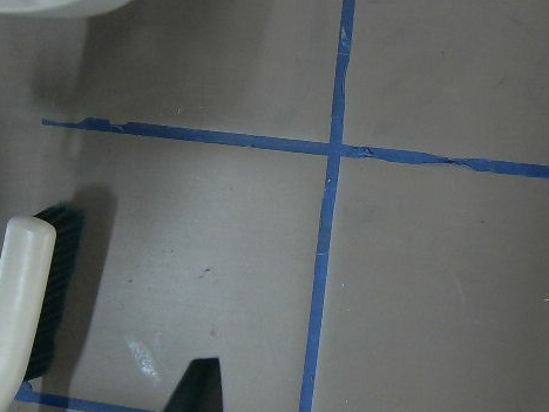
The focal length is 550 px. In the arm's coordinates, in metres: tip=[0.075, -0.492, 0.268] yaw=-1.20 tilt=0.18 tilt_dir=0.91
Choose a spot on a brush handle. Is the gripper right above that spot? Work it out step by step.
Brush handle: pixel (31, 236)
Where the gripper would land: (391, 258)
Offset right in the picture ≈ -0.267 m
Offset up in the picture ≈ 0.027 m
Picture right, in the arm's axes = (cos(yaw), sin(yaw)) = (cos(-1.20), sin(-1.20)) = (0.362, -0.932)
Picture up, in the arm's axes = (-sin(yaw), cos(yaw)) = (0.932, 0.362)
Move = offset right * picture right + offset up * picture up = -0.267 * (0.362, -0.932) + 0.027 * (0.932, 0.362) = (-0.071, 0.259) m
New position = tip + move = (0.075, -0.492) + (-0.071, 0.259) = (0.004, -0.233) m
Length of the move = sqrt((-0.071)^2 + 0.259^2) = 0.269 m
Lined up (within 0.02 m)? 0.269 >= 0.02, so no
